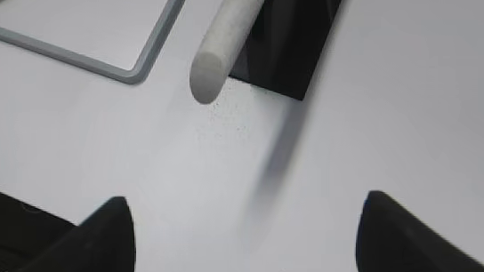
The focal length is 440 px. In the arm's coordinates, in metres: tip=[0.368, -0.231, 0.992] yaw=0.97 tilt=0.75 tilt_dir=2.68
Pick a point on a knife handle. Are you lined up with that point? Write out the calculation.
Knife handle: at (232, 22)
Going straight down, the gripper lands at: (279, 261)
Offset right in the picture ≈ -0.014 m
Offset up in the picture ≈ 0.110 m
Picture right, in the arm's axes = (cos(yaw), sin(yaw)) = (cos(0.97), sin(0.97)) = (0.565, 0.825)
Picture up, in the arm's axes = (-sin(yaw), cos(yaw)) = (-0.825, 0.565)
Move = offset right × picture right + offset up × picture up = -0.014 × (0.565, 0.825) + 0.110 × (-0.825, 0.565) = (-0.099, 0.051) m
Goal = tip + move = (0.368, -0.231) + (-0.099, 0.051) = (0.269, -0.180) m
Length of the move = √((-0.099)² + 0.051²) = 0.111 m
Lined up (within 0.02 m)? 0.111 ≥ 0.02, so no
